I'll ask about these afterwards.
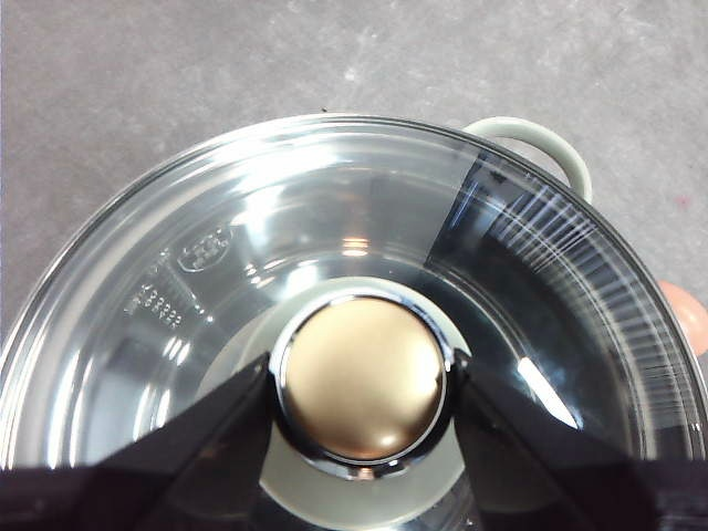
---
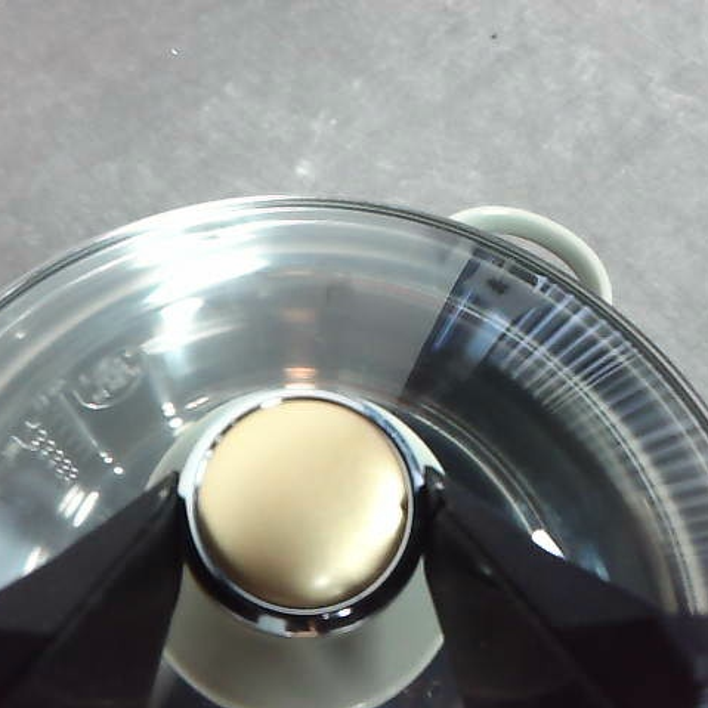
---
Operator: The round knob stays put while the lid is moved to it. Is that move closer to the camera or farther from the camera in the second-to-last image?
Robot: Closer
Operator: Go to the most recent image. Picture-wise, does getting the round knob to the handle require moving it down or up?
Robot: Up
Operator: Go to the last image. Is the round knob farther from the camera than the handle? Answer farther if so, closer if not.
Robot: Closer
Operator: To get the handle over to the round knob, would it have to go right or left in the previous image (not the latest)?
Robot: Left
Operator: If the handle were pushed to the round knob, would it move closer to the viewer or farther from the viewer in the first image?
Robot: Closer
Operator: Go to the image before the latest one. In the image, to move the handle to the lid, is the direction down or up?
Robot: Down
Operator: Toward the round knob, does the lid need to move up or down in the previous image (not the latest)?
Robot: Down
